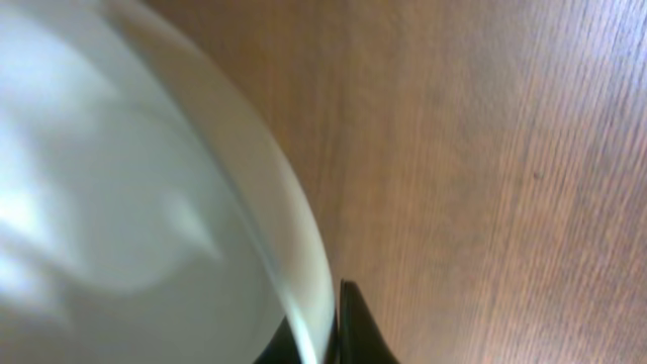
the spot at (487, 248) z distance from camera: 15 centimeters.
the spot at (325, 47) camera depth: 14 centimeters.
range the spot at (365, 79) to the spot at (325, 47): 2 centimeters.
the spot at (376, 96) to the spot at (564, 172) dist: 8 centimeters.
the spot at (418, 80) depth from viewpoint: 14 centimeters.
Euclidean distance the spot at (528, 111) to the spot at (487, 248): 6 centimeters.
the spot at (528, 111) camera range: 13 centimeters.
the spot at (376, 96) distance from viewpoint: 14 centimeters.
